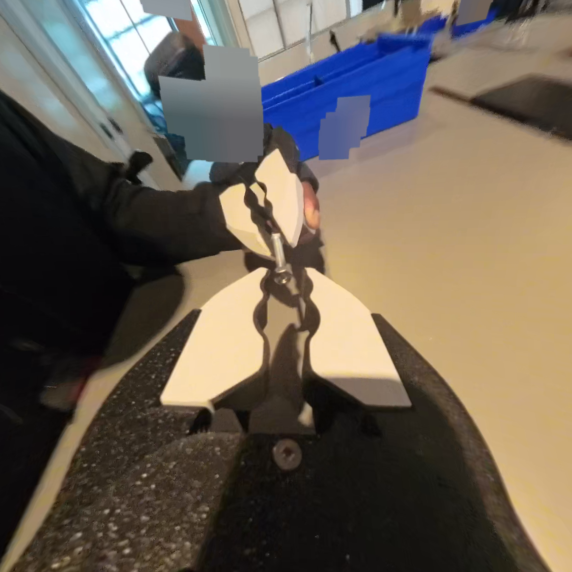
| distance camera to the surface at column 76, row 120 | 236 cm |
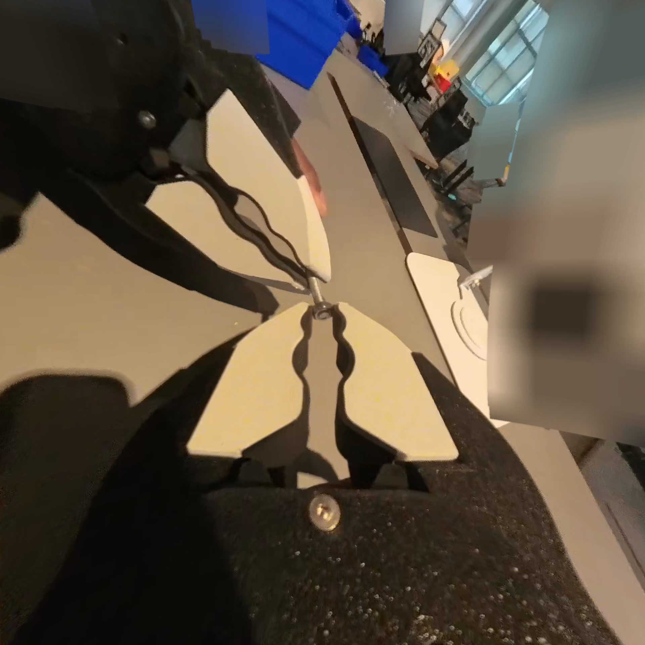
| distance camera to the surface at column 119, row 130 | 11 cm |
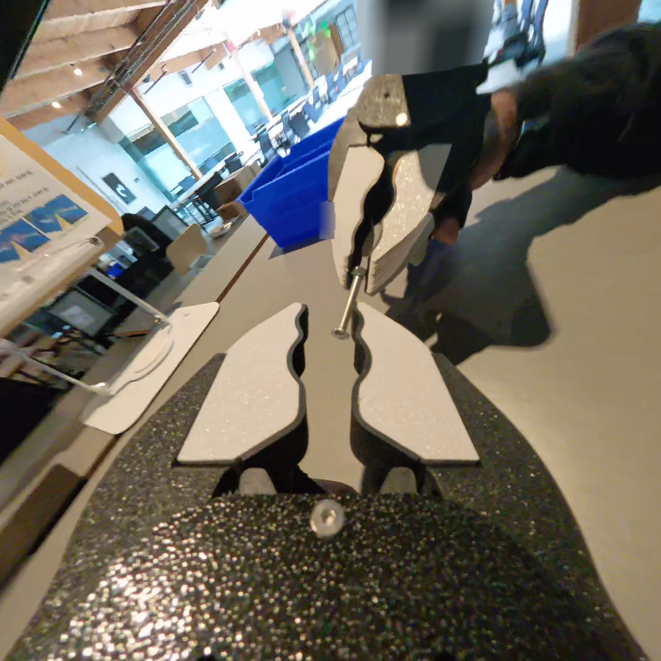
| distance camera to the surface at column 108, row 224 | 43 cm |
